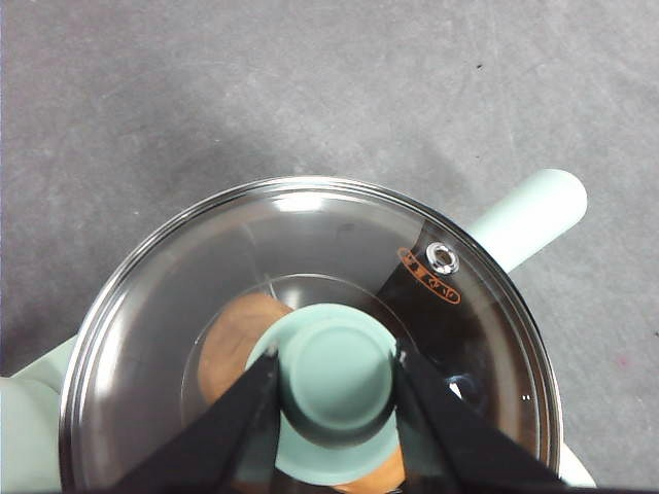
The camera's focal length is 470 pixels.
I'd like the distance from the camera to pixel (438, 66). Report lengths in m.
It's roughly 0.397m from the lens.
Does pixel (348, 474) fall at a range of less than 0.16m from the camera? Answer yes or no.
yes
